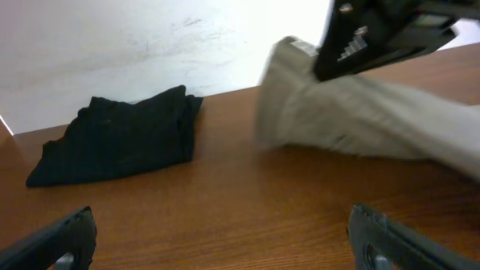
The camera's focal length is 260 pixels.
**Suppose the white garment at [352, 114] moved straight down the image without any sideways drift. Would it end up in the right half of the frame?**
yes

**Splitting the image down the middle and listing items per half, on which half's list, right or left, does the black garment at [125, 140] not appear?**
right

